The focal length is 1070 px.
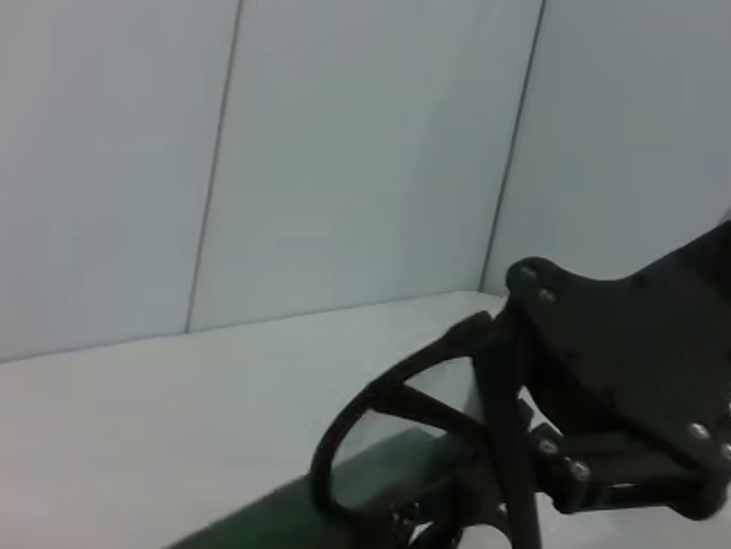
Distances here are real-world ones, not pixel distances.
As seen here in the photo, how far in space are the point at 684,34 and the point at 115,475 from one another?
610 mm

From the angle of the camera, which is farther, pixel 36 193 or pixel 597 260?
pixel 597 260

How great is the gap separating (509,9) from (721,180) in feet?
0.718

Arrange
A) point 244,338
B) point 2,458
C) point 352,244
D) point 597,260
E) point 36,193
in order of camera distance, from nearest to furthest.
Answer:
point 2,458 < point 36,193 < point 244,338 < point 352,244 < point 597,260

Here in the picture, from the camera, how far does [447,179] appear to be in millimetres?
870

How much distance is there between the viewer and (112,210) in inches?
22.52

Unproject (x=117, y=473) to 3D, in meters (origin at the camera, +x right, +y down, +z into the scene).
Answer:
(-0.104, 0.084, 0.452)

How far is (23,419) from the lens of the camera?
0.487 meters

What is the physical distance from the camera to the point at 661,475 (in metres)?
0.285

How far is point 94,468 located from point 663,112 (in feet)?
1.936

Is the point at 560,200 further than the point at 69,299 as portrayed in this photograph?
Yes

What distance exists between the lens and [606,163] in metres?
0.904

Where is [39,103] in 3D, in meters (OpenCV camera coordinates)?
(-0.154, -0.081, 0.514)

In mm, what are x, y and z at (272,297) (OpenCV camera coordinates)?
(-62, 15, 713)

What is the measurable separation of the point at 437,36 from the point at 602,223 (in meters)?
0.229

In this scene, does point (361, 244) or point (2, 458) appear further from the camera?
point (361, 244)

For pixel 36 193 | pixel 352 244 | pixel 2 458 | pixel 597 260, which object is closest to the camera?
pixel 2 458

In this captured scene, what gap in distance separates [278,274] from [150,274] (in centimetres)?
11.9

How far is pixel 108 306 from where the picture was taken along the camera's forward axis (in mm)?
590

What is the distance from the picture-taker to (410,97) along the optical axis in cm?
78.8

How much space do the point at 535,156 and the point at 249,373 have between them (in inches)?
16.66

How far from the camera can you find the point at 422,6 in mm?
768

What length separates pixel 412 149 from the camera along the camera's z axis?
0.811 meters
